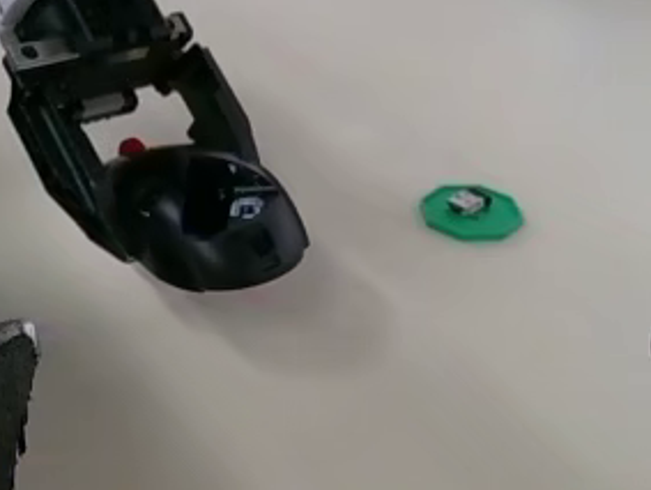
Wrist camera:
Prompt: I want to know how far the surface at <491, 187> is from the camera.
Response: Depth: 18.1 inches.

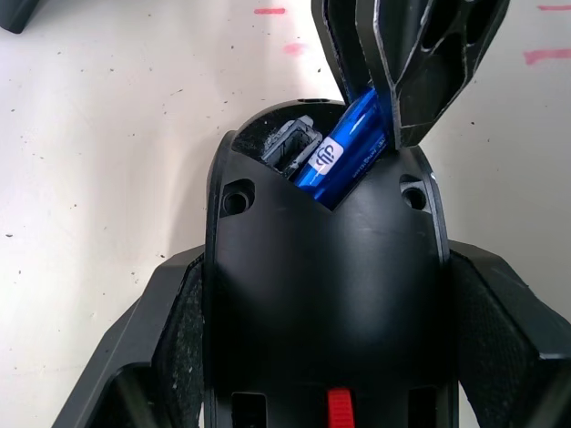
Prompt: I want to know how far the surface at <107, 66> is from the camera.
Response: Depth: 5.1 inches.

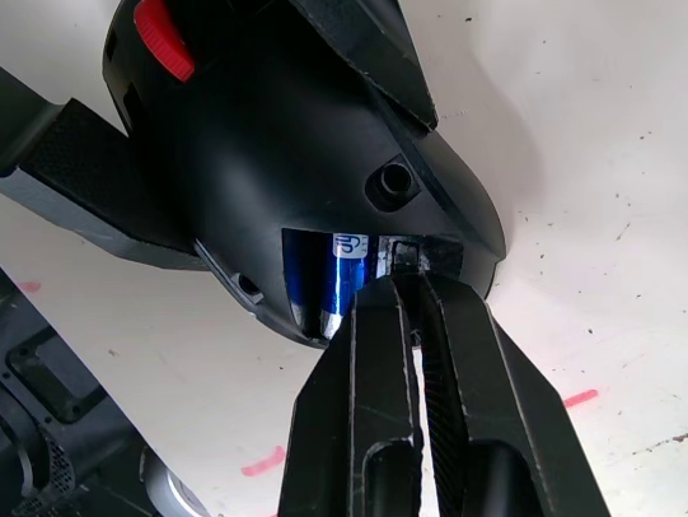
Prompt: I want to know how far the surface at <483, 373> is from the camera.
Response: Depth: 2.6 inches.

